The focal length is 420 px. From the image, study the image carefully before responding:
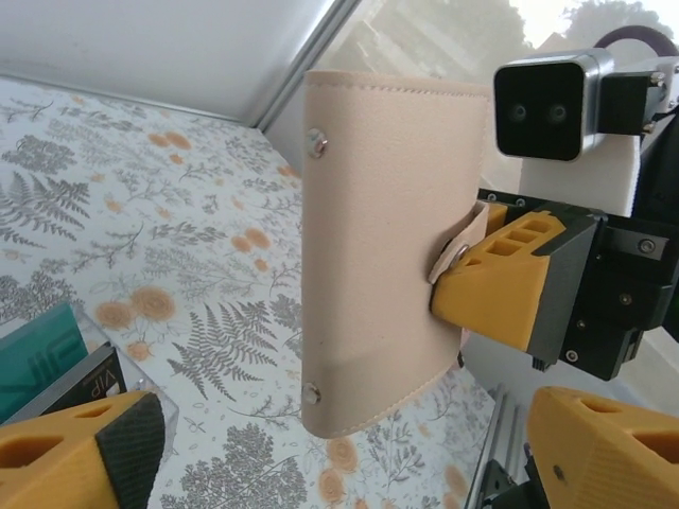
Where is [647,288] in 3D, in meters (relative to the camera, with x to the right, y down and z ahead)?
(0.124, 0.014, 0.164)

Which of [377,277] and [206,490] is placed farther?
[206,490]

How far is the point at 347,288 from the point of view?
4.36 inches

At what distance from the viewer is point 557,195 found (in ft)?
0.642

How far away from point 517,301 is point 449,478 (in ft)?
1.469

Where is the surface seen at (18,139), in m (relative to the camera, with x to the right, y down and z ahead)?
(-0.327, -0.119, 0.427)

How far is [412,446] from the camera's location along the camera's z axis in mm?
497

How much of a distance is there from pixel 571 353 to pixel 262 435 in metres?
0.283

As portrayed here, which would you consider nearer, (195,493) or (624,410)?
(624,410)

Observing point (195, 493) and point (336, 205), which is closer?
point (336, 205)

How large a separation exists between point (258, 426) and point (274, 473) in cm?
4.2

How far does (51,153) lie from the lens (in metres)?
0.443

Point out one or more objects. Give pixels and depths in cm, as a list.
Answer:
- card holder [387,249]: 11.7 cm

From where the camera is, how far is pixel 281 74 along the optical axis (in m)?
0.868

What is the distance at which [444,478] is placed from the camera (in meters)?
0.493

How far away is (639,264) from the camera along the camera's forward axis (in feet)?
0.550

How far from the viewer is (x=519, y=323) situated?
0.140 meters

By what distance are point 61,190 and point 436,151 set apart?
1.404 ft
